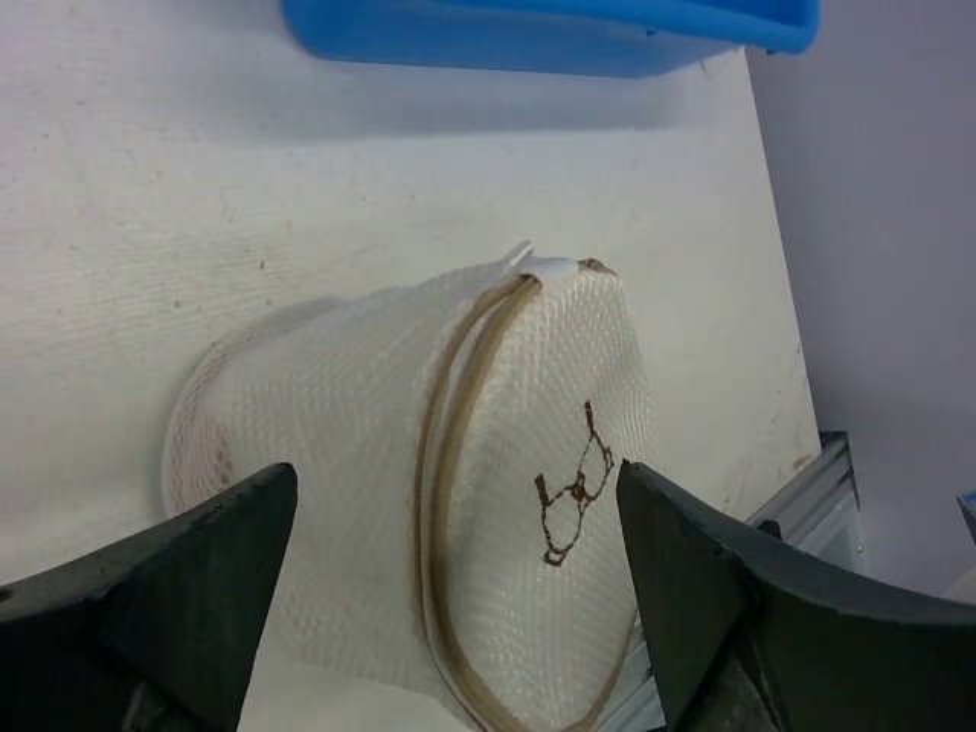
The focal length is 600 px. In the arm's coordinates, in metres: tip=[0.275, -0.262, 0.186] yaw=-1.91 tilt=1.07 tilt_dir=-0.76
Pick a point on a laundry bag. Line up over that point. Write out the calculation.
Laundry bag: pixel (459, 415)
Where the gripper would land: (444, 466)
Error right in the image ≈ 0.004 m
Error up in the image ≈ 0.013 m
Image right, in the arm's axes = (cos(yaw), sin(yaw)) = (cos(-1.91), sin(-1.91)) = (-0.333, -0.943)
Image up, in the arm's axes = (-sin(yaw), cos(yaw)) = (0.943, -0.333)
Move = error right * image right + error up * image up = 0.004 * (-0.333, -0.943) + 0.013 * (0.943, -0.333) = (0.011, -0.008) m
Goal = tip + move = (0.275, -0.262) + (0.011, -0.008) = (0.286, -0.270) m
Distance to move = sqrt(0.011^2 + (-0.008)^2) = 0.014 m
Lined up before moving (within 0.02 m)? 0.014 < 0.02, so yes
